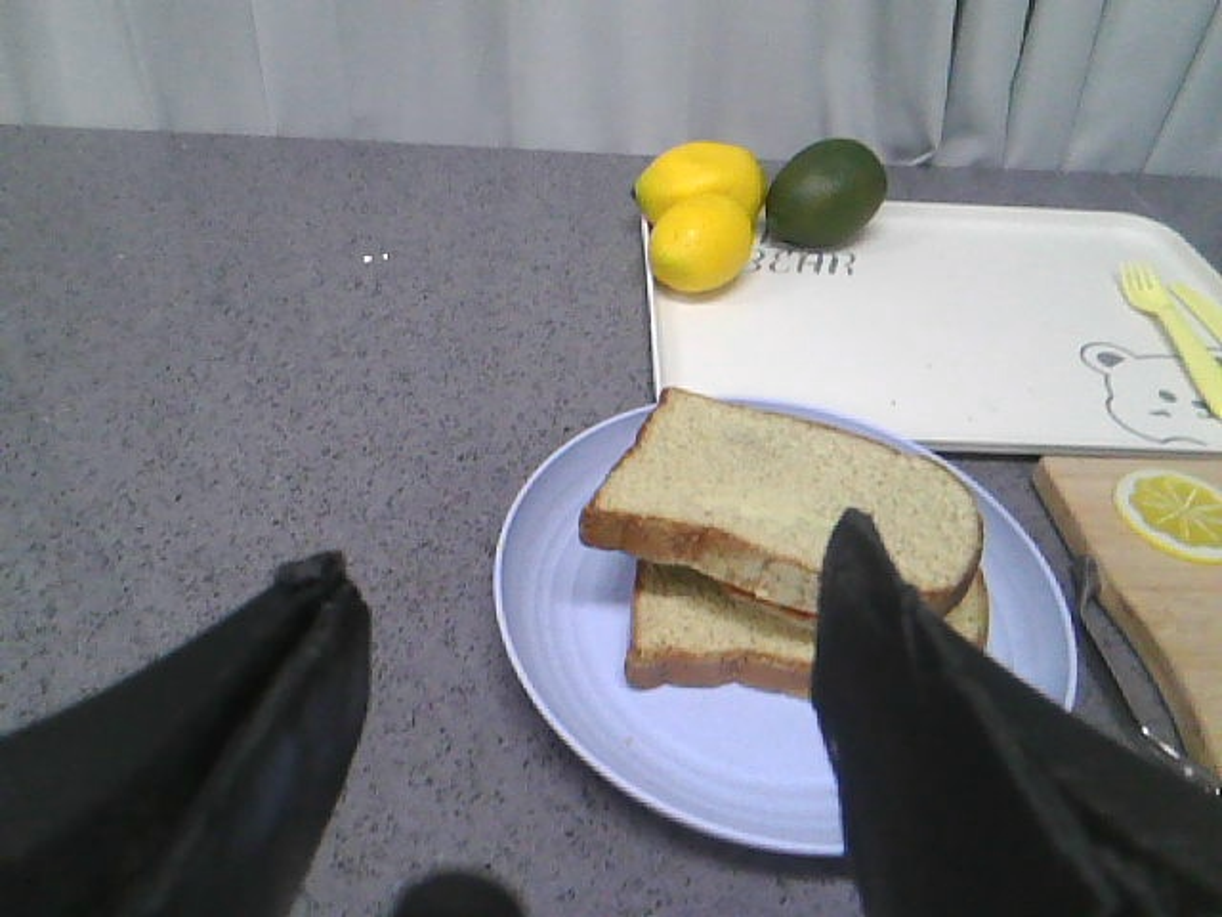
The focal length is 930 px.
**Question:** I'm trying to tell which is farther from the camera, the plate near [728, 759] or the green fruit.
**Answer:** The green fruit.

**Question:** How wide is the green fruit, so I know how far to open the claw?
**Answer:** 3.1 in.

**Question:** How far is the bread near [732, 491] from me, looking through this camera?
**Answer:** 14.5 in.

